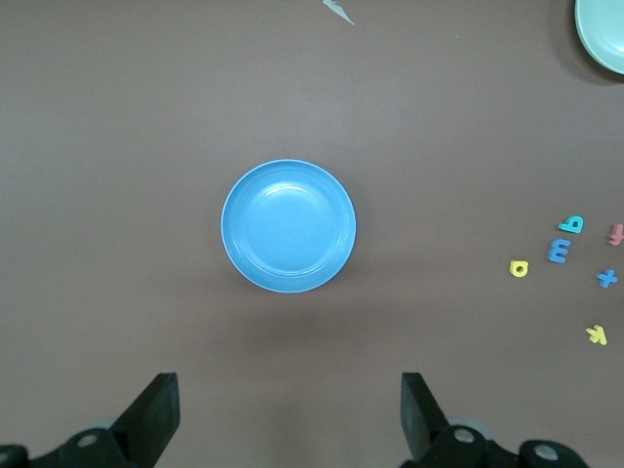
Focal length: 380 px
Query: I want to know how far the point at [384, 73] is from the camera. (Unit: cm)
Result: Roughly 54.5cm
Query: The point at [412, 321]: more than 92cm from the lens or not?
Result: No
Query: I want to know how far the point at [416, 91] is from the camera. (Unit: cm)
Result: Roughly 54.9cm
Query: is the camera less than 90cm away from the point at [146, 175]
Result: Yes
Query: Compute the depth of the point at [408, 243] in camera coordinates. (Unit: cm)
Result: Roughly 58.3cm
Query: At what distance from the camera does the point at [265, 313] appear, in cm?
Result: Roughly 59.8cm
